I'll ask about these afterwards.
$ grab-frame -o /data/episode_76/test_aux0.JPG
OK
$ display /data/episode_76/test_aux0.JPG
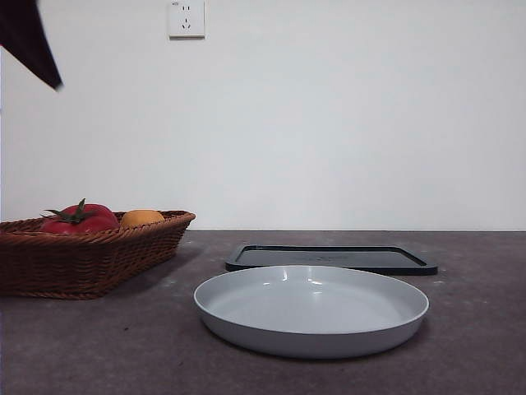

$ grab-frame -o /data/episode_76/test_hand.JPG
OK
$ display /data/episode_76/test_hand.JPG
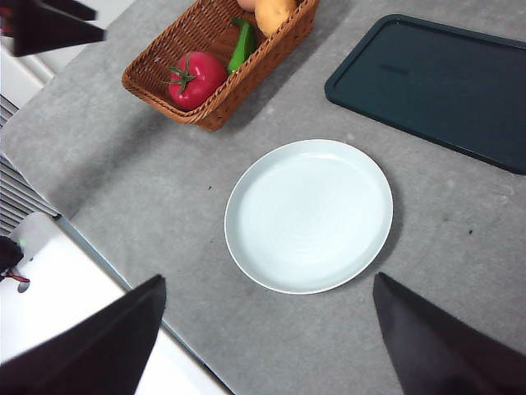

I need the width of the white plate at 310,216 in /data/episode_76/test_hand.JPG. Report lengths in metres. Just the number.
0.183

